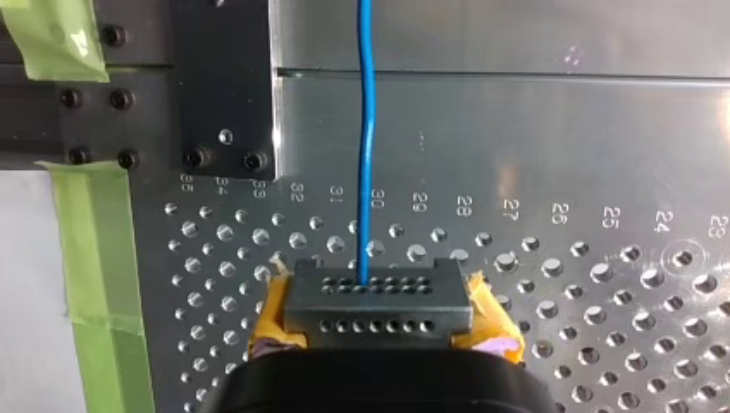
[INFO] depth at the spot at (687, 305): 22 cm
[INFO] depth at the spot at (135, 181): 27 cm
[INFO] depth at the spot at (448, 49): 21 cm
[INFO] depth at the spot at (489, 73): 21 cm
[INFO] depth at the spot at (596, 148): 21 cm
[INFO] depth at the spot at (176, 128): 26 cm
